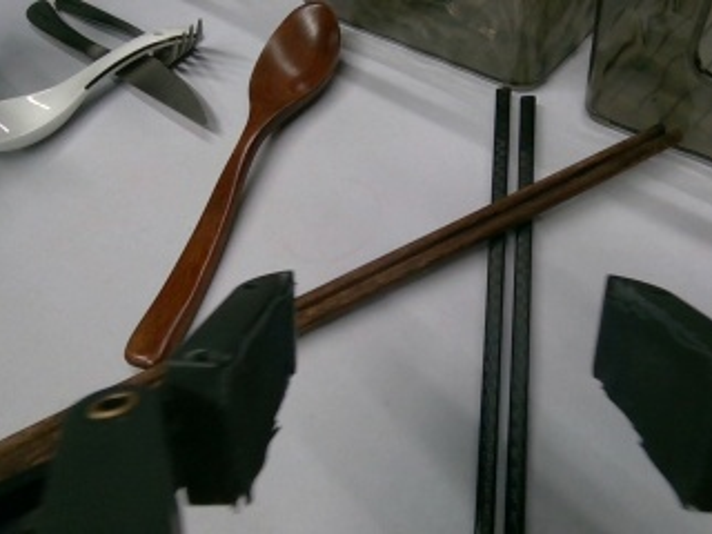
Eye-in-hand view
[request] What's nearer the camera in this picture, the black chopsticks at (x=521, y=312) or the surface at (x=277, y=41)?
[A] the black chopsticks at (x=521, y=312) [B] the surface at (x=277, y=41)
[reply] [A]
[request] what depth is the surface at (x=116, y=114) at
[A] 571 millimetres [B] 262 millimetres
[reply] [B]
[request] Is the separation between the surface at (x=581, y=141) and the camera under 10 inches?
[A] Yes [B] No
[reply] [A]
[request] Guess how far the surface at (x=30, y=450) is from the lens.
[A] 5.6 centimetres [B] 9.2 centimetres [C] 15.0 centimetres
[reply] [C]
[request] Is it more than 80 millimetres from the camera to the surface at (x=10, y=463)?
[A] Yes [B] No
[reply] [A]
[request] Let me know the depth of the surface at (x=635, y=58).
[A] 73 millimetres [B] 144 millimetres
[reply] [B]
